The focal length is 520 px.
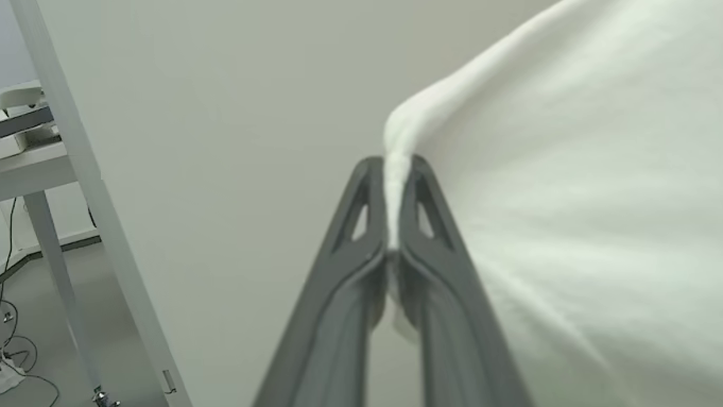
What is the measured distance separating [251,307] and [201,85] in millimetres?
255

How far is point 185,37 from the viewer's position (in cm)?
50.9

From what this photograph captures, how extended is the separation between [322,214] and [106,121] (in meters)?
0.245

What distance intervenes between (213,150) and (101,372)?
121.3 centimetres

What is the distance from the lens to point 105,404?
51.76 inches

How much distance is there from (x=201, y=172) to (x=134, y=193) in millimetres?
77

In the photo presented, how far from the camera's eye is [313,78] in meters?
0.524

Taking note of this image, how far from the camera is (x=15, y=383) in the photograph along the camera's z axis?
154.1 centimetres

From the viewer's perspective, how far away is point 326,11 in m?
0.502

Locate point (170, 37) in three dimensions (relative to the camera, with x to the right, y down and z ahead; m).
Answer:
(-0.193, -0.167, 0.509)

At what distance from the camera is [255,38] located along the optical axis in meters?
0.510

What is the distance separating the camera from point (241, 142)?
545 mm

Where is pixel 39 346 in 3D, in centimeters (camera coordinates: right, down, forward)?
(-104.0, 46.1, 173.9)

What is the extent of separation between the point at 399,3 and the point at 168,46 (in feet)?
0.781

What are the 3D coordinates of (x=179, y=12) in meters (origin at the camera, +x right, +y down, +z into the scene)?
(-0.181, -0.191, 0.501)

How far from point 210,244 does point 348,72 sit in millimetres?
242

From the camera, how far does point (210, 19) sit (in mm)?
504

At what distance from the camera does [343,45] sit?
51.4 cm
